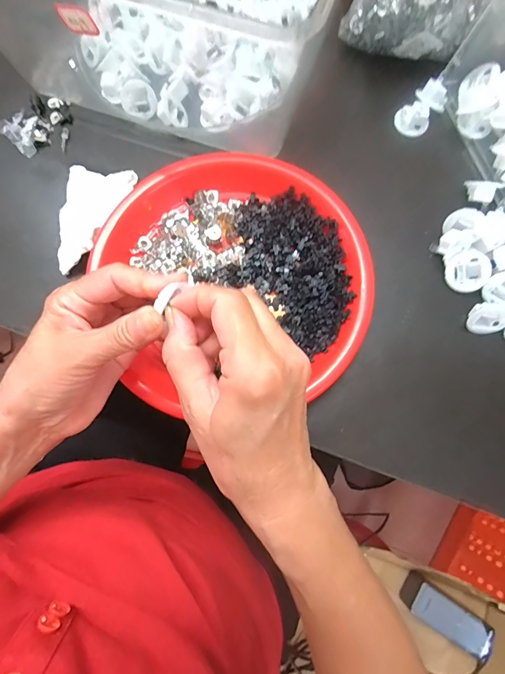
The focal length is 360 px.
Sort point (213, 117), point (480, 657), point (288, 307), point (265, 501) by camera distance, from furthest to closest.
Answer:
point (480, 657), point (213, 117), point (288, 307), point (265, 501)

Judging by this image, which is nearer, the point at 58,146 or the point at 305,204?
the point at 305,204

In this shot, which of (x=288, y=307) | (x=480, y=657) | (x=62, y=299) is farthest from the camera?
(x=480, y=657)

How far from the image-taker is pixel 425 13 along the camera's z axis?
314 millimetres

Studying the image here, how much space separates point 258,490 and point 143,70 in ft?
1.304

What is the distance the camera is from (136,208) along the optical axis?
31.6cm

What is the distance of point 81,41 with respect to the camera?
0.359 m

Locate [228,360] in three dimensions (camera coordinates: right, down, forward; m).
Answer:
(-0.011, 0.011, 0.167)

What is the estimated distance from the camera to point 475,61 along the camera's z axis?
1.107 feet

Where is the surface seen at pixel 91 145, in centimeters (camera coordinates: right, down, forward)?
(-15.9, -19.0, 35.2)

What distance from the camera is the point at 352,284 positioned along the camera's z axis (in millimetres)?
298

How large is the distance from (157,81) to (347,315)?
0.994ft

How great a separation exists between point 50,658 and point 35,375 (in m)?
0.155

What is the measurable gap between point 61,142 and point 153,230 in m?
0.141

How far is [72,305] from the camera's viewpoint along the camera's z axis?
0.706 feet

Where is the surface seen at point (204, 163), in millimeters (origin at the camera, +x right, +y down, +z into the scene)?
(-44, -158, 324)

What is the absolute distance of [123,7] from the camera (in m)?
0.360

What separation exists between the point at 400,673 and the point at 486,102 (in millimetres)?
443

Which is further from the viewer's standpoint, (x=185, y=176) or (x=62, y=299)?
(x=185, y=176)

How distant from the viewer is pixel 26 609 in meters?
0.216

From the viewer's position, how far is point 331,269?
11.96 inches

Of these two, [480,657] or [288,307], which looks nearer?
[288,307]

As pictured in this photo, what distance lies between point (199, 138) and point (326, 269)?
0.603 feet
